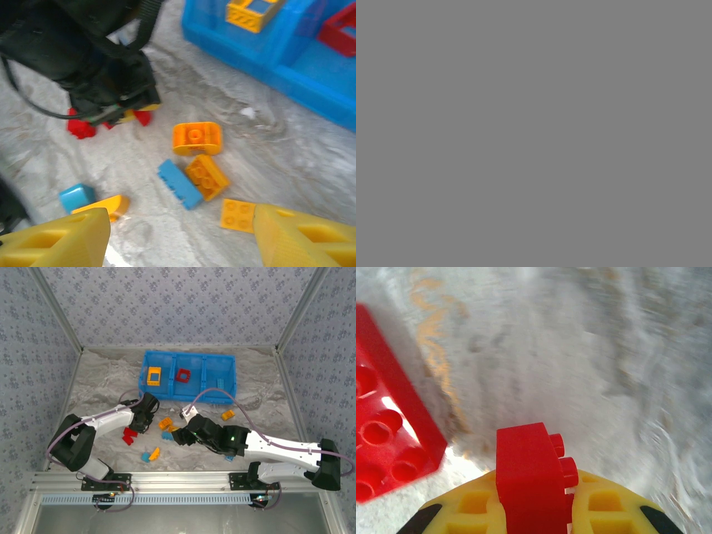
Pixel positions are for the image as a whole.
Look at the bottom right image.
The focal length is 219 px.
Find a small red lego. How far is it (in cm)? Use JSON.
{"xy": [528, 481], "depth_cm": 6.3}
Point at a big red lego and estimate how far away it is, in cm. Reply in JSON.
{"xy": [384, 439], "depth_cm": 7.2}
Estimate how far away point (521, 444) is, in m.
0.077
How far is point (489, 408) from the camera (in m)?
0.097
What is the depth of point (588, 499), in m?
0.066
